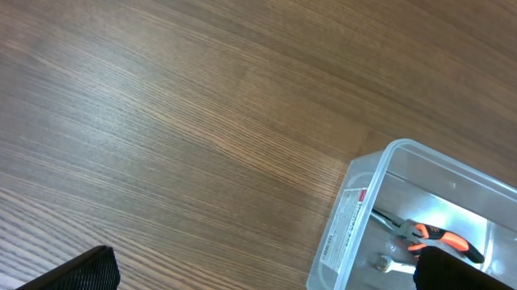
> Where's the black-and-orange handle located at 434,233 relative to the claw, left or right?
right
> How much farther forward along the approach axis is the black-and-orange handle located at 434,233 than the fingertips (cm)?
21.7 centimeters
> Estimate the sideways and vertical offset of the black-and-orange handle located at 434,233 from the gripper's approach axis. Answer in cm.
19.3 centimeters to the right, 17.6 centimeters down
